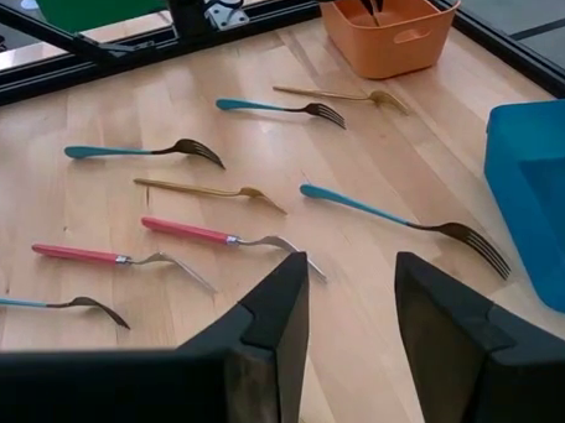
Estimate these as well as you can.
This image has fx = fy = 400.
Is it more than 20 centimeters from the camera to the spot at pixel column 226, row 238? Reply YES or NO.
YES
How far is the spot at pixel column 451, row 210 from where the picture was taken (centimeters)? Number only.
37.2
Which of these is closer to the viewer: the spot at pixel column 148, row 152 or the spot at pixel column 203, row 312?
spot at pixel column 203, row 312
how far away is the spot at pixel column 198, row 119 from the camera in this shot
(in centimeters) Number only.
52.4
Would you say the spot at pixel column 296, row 275 is behind the spot at pixel column 528, row 35, depth-wise, from the camera's view? Reply YES or NO.
NO
